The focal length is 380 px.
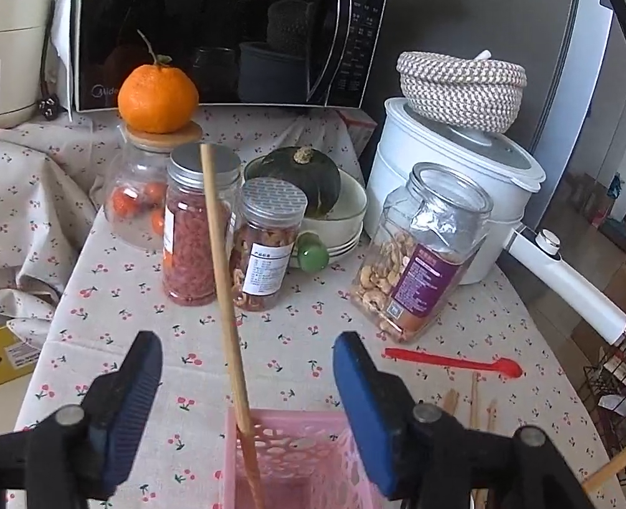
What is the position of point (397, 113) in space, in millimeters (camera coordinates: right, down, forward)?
(106, -165, 430)

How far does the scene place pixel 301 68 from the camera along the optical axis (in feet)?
1.68

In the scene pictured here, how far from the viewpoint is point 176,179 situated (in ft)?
0.89

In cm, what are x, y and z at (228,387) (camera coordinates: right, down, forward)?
(-6.7, 11.0, 29.7)

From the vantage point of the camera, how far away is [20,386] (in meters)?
0.48

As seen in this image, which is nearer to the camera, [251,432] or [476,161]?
[251,432]

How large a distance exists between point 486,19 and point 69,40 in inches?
25.86

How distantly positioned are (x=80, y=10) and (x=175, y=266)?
0.31 m

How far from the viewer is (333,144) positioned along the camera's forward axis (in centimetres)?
68.7

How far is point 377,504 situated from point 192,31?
49.2 cm

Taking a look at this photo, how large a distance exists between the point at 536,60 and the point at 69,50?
681 millimetres

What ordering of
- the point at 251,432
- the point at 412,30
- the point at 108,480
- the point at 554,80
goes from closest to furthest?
the point at 108,480
the point at 251,432
the point at 554,80
the point at 412,30

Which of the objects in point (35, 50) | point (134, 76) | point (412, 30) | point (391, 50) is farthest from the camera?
point (391, 50)

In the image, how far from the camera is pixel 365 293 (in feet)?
1.32

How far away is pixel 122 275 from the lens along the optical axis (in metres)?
0.36

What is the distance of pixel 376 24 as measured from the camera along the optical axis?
0.53m

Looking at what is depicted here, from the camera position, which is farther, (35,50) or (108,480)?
(35,50)

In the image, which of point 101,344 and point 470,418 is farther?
point 470,418

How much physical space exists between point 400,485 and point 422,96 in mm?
440

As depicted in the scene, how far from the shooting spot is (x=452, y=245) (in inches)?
13.03

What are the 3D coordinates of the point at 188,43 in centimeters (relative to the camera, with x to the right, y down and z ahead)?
(-14.4, -26.0, 40.2)

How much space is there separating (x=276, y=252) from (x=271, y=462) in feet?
0.58

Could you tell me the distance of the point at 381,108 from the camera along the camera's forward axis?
2.551ft
